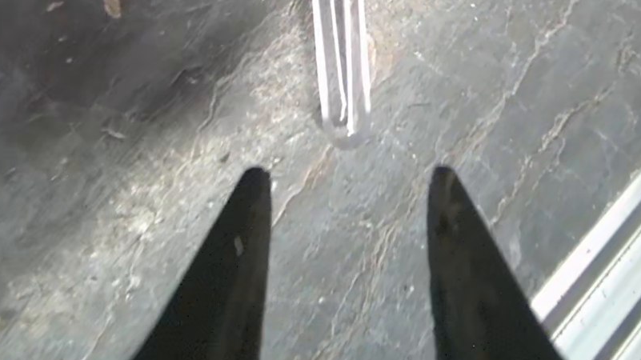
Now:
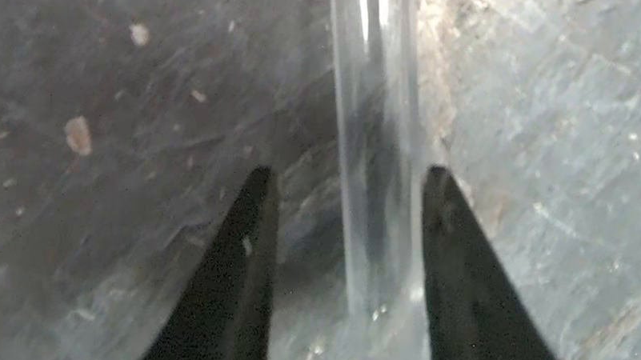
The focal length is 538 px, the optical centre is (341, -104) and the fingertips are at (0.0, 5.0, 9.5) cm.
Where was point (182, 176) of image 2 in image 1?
[183, 33]
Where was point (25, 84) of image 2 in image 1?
out of view
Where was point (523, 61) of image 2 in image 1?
out of view
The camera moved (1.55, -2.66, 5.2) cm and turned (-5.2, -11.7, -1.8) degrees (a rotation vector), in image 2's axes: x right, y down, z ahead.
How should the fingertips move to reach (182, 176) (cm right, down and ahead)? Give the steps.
In image 1: (183, 33)
Lens distortion: small
Without the rotation = (183, 33) rotated by (5.2, 11.7, 1.8) degrees = (296, -25)
Parallax in y = -25 - 176 = -201 px
Pixels from centre = -25 - (-104) = 79 px
Depth = (focal length · move down - pixels from centre · move ahead) / parallax = (538 · (-2.66) - 79 · 5.2) / (-201) = (-1431.08 - 410.8) / (-201) = -1841.88 / (-201) = 9.2 cm
Right of the camera ≈ -2.7 cm
Down from the camera ≈ 4.5 cm
From the fingertips = (right, down, depth) - fingertips = (-2.7, 4.5, 9.2) - (0.0, 5.0, 9.5) = (-2.7, -0.5, -0.3) cm
Between the fingers? maybe
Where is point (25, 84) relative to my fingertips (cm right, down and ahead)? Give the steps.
In image 1: out of view, so can't triangulate
Depth by eye ≈ 8.8 cm
Right of the camera ≈ -5.2 cm
Down from the camera ≈ 2.9 cm
From the fingertips = (right, down, depth) - fingertips = (-5.2, 2.9, 8.8) - (0.0, 5.0, 9.5) = (-5.2, -2.1, -0.7) cm
Between the fingers? no
